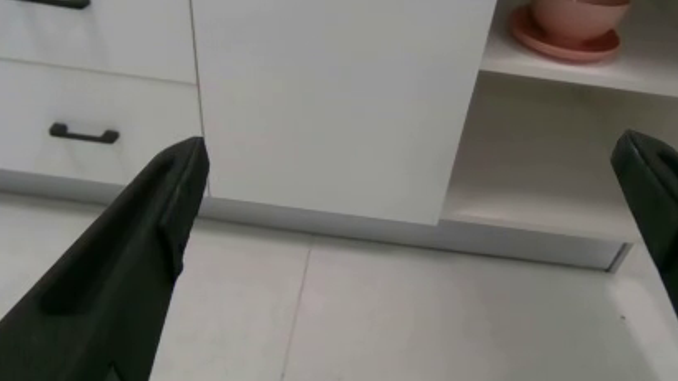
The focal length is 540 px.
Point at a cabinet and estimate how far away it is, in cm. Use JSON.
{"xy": [345, 30], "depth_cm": 70.0}
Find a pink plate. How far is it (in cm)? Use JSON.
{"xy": [561, 48], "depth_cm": 76.6}
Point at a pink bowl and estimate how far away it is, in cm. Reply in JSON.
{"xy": [579, 5], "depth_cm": 74.3}
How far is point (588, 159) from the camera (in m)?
1.050
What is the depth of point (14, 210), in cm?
95.1
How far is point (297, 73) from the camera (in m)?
0.742
